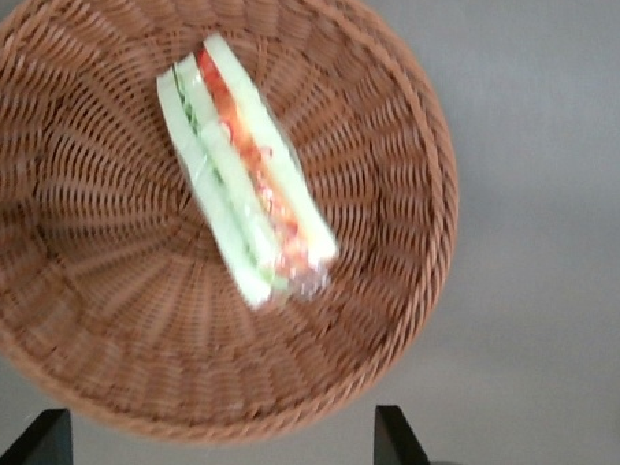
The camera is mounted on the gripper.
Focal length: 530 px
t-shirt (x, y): Not in view.
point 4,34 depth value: 0.26 metres.
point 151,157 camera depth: 0.32 metres.
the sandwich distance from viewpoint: 0.24 metres.
